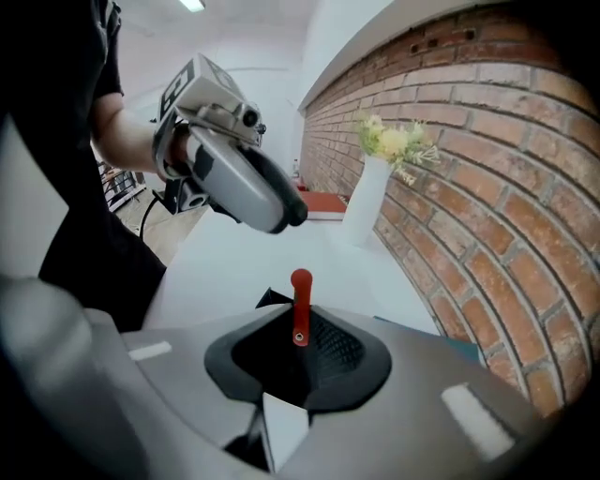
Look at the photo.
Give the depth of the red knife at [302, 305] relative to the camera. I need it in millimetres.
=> Close to 102 millimetres.
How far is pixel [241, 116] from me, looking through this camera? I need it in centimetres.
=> About 11 centimetres from the camera.
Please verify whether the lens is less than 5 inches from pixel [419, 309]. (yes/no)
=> No.
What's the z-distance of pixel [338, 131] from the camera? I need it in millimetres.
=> That's 760 millimetres.
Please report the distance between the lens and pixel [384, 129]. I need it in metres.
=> The camera is 0.24 metres from pixel [384, 129].
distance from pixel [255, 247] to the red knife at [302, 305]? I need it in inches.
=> Roughly 10 inches in a straight line.
